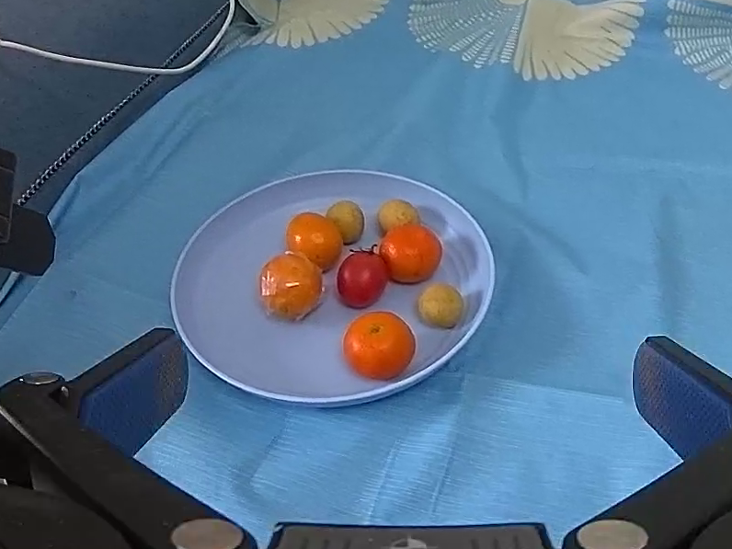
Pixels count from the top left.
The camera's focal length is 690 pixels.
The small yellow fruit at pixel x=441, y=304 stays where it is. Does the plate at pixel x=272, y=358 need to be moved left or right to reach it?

right

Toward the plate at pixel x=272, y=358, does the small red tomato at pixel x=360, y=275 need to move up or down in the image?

down

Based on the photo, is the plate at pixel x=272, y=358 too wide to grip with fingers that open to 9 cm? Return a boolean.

True

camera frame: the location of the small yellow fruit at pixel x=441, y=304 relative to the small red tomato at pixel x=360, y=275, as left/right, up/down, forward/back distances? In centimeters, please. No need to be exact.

right 5; down 1; back 2

